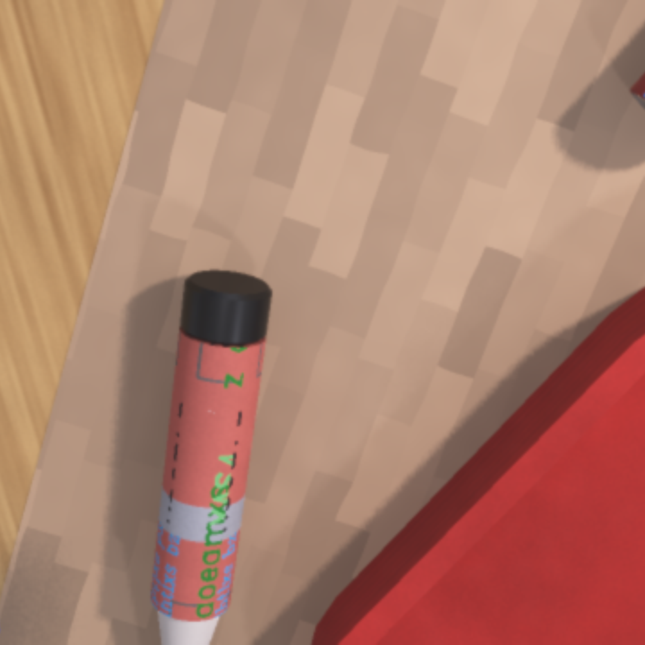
1. Is the marker left or right of the gripper, and by how much?
A. 30 mm to the right B. 30 mm to the left
B.
2. Must the jaws be moved left so they line up with the point at (527, 378)?
A. No B. Yes
A.
3. How far in front of the tool tip does the marker sit along the approach axis, ignoring sideways offset?
A. 88 mm B. 26 mm C. 48 mm D. 14 mm
A.
